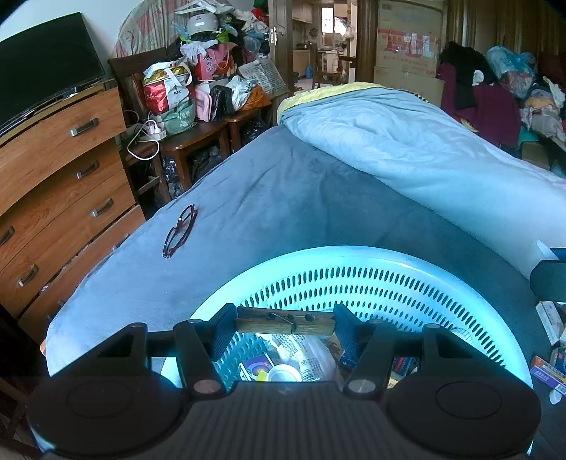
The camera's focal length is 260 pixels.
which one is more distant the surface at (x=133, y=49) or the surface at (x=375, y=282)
the surface at (x=133, y=49)
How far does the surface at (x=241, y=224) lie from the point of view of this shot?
52.1 cm
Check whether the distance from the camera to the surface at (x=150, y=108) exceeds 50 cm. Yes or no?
yes
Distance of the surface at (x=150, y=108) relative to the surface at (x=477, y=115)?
185.7 cm
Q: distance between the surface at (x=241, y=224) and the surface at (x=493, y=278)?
53.5 cm
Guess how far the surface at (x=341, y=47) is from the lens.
366.7 cm
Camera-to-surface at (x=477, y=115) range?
111.3 cm
